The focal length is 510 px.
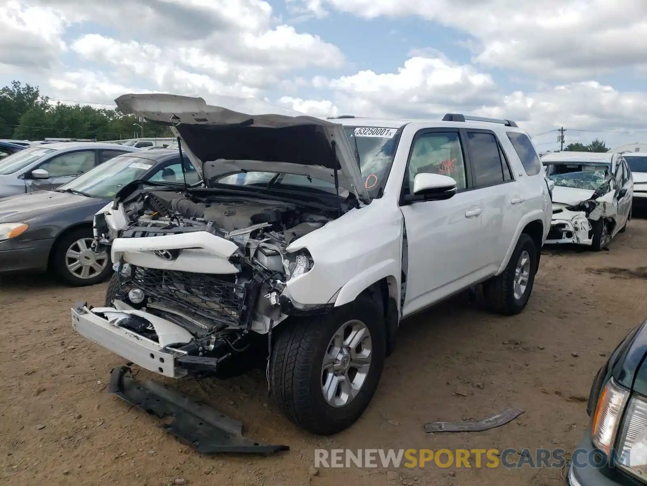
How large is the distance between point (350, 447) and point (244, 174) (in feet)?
7.65

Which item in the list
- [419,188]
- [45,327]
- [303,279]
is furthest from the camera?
[45,327]

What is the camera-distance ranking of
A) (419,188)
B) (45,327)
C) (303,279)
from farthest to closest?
(45,327) → (419,188) → (303,279)

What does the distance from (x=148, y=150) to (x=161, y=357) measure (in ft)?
17.7

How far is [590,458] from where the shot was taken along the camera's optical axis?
1894 millimetres

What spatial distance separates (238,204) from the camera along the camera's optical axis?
3738mm

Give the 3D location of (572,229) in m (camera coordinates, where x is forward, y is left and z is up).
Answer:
(8.74, -4.25, 0.22)

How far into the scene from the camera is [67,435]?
3.10 meters

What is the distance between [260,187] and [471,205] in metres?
1.74

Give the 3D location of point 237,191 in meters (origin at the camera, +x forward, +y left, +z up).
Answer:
(4.06, 0.68, 0.41)

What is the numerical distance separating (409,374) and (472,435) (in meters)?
0.86

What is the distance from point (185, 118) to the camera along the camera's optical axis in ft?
11.6

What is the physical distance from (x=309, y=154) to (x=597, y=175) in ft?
27.4

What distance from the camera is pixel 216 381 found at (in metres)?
3.78

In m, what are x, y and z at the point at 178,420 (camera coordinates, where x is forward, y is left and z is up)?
(3.16, 0.89, -1.09)

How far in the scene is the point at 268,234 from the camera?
3.06 metres

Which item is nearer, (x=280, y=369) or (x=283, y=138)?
(x=280, y=369)

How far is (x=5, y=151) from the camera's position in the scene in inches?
478

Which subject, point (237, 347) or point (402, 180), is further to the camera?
point (402, 180)

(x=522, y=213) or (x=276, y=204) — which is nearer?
(x=276, y=204)

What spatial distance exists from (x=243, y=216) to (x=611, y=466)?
2.31 meters

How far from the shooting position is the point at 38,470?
2773 millimetres

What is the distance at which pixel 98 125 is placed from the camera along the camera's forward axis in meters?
68.4
